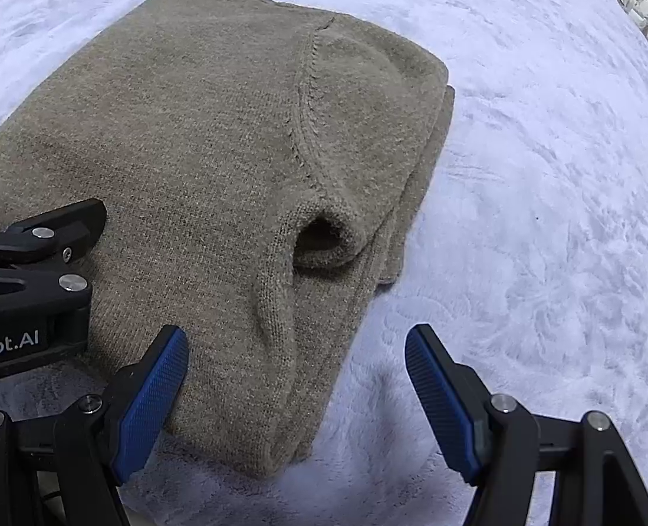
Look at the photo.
Is point (x=538, y=68) or is point (x=105, y=226) the farther one from the camera?
Point (x=538, y=68).
Which has more distance from the camera: point (x=266, y=456) or point (x=174, y=123)?
Point (x=174, y=123).
Using depth, how far is point (x=538, y=68) from point (x=99, y=373)? Don't use digits.
Forty-two centimetres.
From the camera, how far is point (x=99, y=373)? Don't use digits.
Twelve centimetres.
So how far away from us is point (x=392, y=455) in this picture? Don't use digits.
Fourteen centimetres.
Looking at this photo, what's the depth of point (x=282, y=350)? Don't use digits.
Eleven centimetres.
